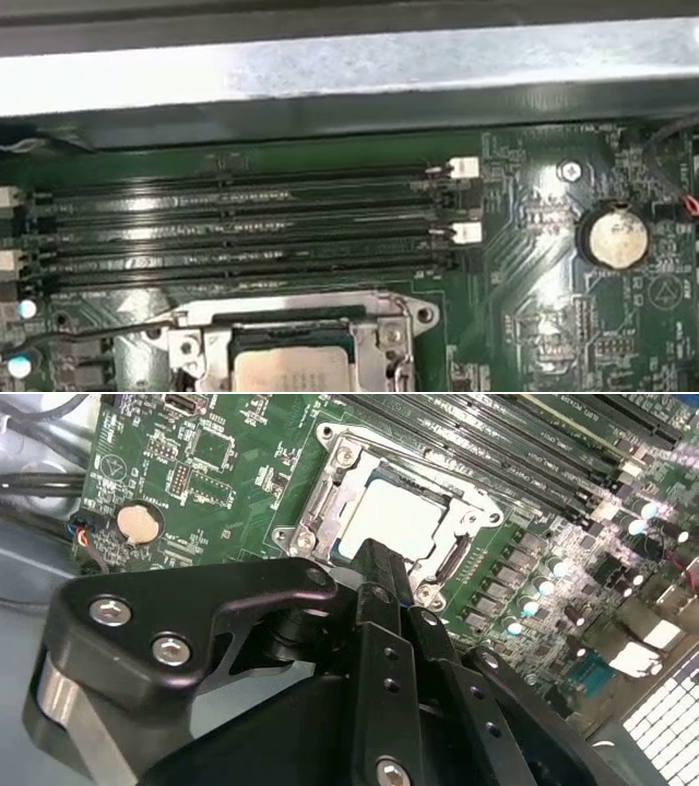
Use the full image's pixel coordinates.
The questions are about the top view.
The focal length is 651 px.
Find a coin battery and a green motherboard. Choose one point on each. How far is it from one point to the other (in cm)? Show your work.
Coin battery: at (615, 234), depth ≈ 22.1 cm
Green motherboard: at (568, 373), depth ≈ 23.0 cm
Difference in the image plane ≈ 5.1 cm
Depth difference = 23.0 - 22.1 = 0.9 cm
Straight-line distance = √(difference in the image plane² + depth difference²) = √(5.1² + 0.9²) = 5.2 cm
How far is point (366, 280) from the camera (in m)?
0.227
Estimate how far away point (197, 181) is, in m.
0.224
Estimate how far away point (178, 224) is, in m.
0.225
